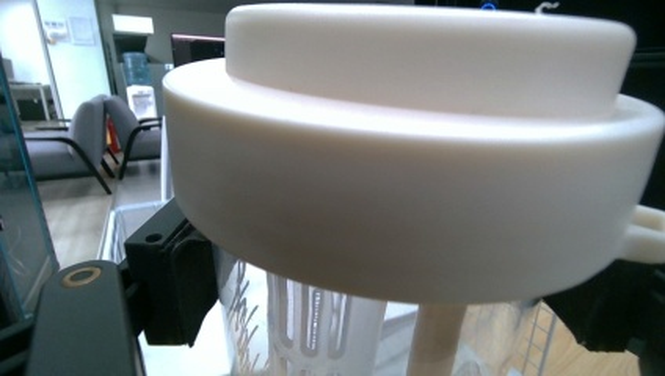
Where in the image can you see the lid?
(408, 148)

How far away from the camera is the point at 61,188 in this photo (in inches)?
116.10

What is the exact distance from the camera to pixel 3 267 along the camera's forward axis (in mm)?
1140

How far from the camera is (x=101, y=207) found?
2.586 meters

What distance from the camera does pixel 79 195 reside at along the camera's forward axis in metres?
2.832

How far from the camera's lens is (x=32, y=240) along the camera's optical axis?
1.422 m

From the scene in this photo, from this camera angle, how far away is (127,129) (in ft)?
10.989

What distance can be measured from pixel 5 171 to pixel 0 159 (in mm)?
48

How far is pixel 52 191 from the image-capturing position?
286.3cm

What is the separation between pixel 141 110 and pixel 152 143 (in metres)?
0.685

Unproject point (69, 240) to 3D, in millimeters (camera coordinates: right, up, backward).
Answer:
(-1621, -322, -2080)

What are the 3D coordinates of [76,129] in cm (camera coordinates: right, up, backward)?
(-213.6, 49.3, -280.8)

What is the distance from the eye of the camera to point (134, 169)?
3581 mm
